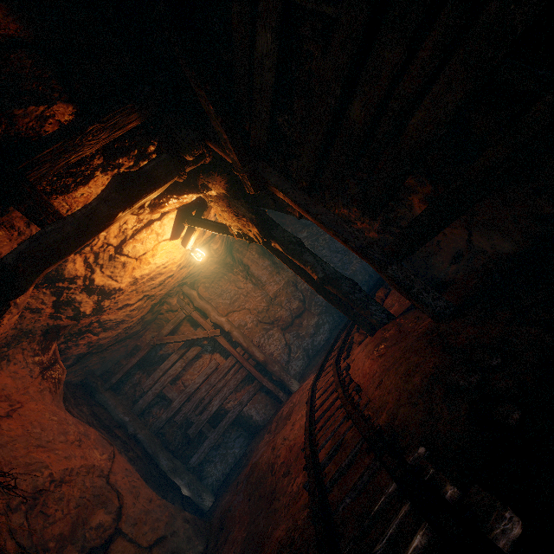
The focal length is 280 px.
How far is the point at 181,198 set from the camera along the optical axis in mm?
4727

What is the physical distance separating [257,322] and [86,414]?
5.02 metres

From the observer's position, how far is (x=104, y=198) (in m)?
3.19

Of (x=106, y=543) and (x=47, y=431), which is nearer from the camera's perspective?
(x=106, y=543)

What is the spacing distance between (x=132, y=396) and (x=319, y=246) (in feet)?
25.7

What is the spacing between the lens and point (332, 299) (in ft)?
16.4

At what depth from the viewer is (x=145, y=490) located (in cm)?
516

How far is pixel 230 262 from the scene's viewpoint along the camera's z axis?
29.4 feet

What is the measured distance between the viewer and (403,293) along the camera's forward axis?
314 cm

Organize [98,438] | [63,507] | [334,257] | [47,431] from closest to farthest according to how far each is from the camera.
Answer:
[63,507]
[47,431]
[98,438]
[334,257]

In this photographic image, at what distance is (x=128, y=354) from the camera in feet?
27.7

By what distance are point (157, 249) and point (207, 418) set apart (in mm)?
4792

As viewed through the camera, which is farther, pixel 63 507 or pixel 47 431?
pixel 47 431

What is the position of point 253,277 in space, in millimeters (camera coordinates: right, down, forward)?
(-818, 15, 9523)

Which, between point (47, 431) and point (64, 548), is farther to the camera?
point (47, 431)

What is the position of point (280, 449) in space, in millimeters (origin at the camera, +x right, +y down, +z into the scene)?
(64, 2835, 4547)

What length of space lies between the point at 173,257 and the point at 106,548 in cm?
506

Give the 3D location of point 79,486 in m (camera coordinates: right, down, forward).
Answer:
(-2.99, 3.17, 4.18)

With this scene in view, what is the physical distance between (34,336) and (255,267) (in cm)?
611

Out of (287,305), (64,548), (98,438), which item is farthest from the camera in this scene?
(287,305)

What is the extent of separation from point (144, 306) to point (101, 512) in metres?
4.27

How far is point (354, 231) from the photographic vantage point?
322 centimetres

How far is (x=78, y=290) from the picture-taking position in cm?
490
